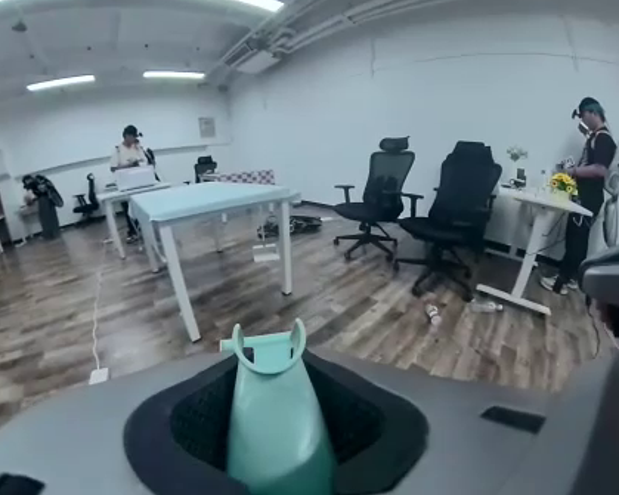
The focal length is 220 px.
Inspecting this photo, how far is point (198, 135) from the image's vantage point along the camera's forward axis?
4.748 meters

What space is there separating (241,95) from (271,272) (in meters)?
4.980

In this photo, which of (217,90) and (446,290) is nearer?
(446,290)

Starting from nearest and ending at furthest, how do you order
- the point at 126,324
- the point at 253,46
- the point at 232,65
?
the point at 126,324 → the point at 253,46 → the point at 232,65

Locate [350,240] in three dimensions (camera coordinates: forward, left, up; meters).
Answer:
(2.518, -0.466, 0.082)

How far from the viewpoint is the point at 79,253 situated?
80.74 inches

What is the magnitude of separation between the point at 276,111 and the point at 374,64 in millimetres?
2187

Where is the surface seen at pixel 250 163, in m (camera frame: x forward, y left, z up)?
(5.123, 1.420, 2.096)

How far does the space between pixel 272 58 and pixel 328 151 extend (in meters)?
2.069

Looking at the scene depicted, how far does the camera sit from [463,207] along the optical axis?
1614 millimetres

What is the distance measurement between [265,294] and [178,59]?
5.053 m

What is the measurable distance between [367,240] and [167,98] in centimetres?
537.7

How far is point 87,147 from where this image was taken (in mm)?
2996

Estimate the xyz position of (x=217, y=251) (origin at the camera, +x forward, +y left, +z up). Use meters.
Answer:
(2.233, 0.972, -0.052)

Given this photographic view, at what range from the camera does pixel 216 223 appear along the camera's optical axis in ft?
7.119

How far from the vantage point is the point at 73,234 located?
280.9 cm

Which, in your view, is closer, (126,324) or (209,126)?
(126,324)

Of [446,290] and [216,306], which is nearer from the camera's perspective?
[216,306]

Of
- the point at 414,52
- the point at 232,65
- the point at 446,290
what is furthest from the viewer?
the point at 232,65

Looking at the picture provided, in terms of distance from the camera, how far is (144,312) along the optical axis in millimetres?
1251

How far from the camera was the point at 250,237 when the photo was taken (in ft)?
8.721

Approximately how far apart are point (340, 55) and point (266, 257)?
3.249 meters

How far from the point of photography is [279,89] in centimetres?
379.4
